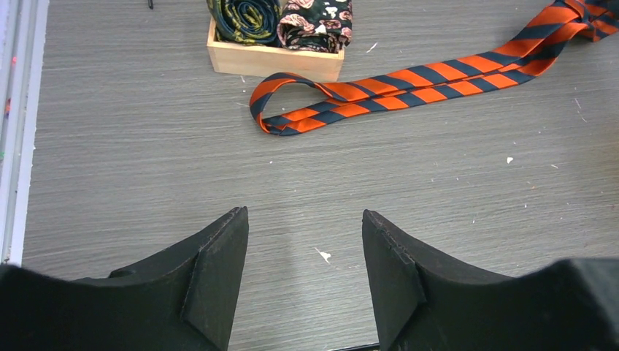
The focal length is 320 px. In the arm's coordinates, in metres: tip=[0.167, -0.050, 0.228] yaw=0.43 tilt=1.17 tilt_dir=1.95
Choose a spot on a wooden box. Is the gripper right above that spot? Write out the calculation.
Wooden box: pixel (241, 60)
Going straight down, the gripper lands at: (286, 249)
Offset right in the picture ≈ -0.059 m
Offset up in the picture ≈ 0.220 m
Picture right, in the arm's axes = (cos(yaw), sin(yaw)) = (cos(0.43), sin(0.43)) = (0.909, 0.417)
Picture up, in the arm's axes = (-sin(yaw), cos(yaw)) = (-0.417, 0.909)
Move = offset right × picture right + offset up × picture up = -0.059 × (0.909, 0.417) + 0.220 × (-0.417, 0.909) = (-0.145, 0.175) m
Target = tip + move = (0.167, -0.050) + (-0.145, 0.175) = (0.022, 0.125) m
Length of the move = √((-0.145)² + 0.175²) = 0.227 m
Lined up (within 0.02 m)? 0.227 ≥ 0.02, so no
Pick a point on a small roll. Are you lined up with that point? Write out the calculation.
Small roll: pixel (246, 18)
Going straight down, the gripper lands at: (286, 249)
Offset right in the picture ≈ -0.053 m
Offset up in the picture ≈ 0.247 m
Picture right, in the arm's axes = (cos(yaw), sin(yaw)) = (cos(0.43), sin(0.43)) = (0.909, 0.417)
Picture up, in the arm's axes = (-sin(yaw), cos(yaw)) = (-0.417, 0.909)
Move = offset right × picture right + offset up × picture up = -0.053 × (0.909, 0.417) + 0.247 × (-0.417, 0.909) = (-0.151, 0.202) m
Target = tip + move = (0.167, -0.050) + (-0.151, 0.202) = (0.016, 0.152) m
Length of the move = √((-0.151)² + 0.202²) = 0.252 m
Lined up (within 0.02 m)? 0.252 ≥ 0.02, so no
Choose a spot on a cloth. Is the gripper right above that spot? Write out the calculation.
Cloth: pixel (314, 27)
Going straight down, the gripper lands at: (286, 249)
Offset right in the picture ≈ 0.023 m
Offset up in the picture ≈ 0.230 m
Picture right, in the arm's axes = (cos(yaw), sin(yaw)) = (cos(0.43), sin(0.43)) = (0.909, 0.417)
Picture up, in the arm's axes = (-sin(yaw), cos(yaw)) = (-0.417, 0.909)
Move = offset right × picture right + offset up × picture up = 0.023 × (0.909, 0.417) + 0.230 × (-0.417, 0.909) = (-0.075, 0.219) m
Target = tip + move = (0.167, -0.050) + (-0.075, 0.219) = (0.092, 0.169) m
Length of the move = √((-0.075)² + 0.219²) = 0.231 m
Lined up (within 0.02 m)? 0.231 ≥ 0.02, so no
